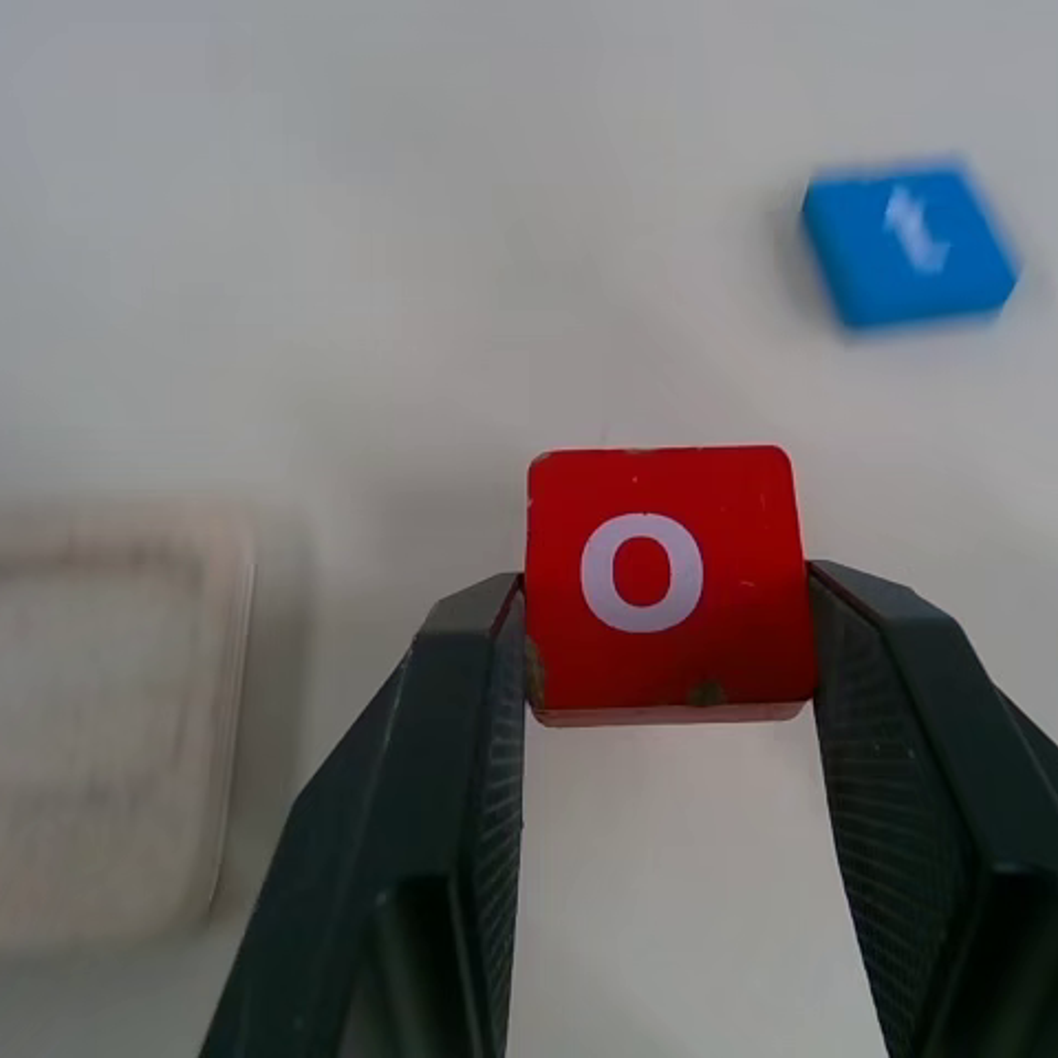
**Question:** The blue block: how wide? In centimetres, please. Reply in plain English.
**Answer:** Probably around 3.2 centimeters.

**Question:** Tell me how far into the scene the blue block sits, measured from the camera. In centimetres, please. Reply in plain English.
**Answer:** Around 16.0 centimeters.

